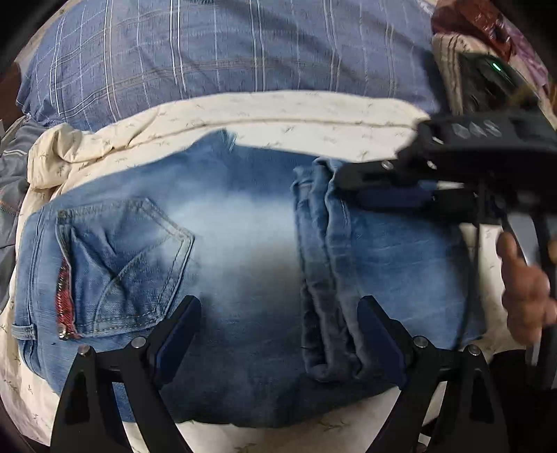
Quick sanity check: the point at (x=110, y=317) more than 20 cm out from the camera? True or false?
false
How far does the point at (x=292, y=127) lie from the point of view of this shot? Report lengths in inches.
The point at (x=292, y=127) sits about 11.0 in away.
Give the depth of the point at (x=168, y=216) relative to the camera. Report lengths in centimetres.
That's 16.0 cm.
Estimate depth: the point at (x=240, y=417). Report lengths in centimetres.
The depth is 9.0 cm.
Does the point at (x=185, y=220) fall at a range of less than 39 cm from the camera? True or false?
true
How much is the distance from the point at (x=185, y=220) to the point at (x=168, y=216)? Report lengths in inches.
Around 0.7 in, point to point.
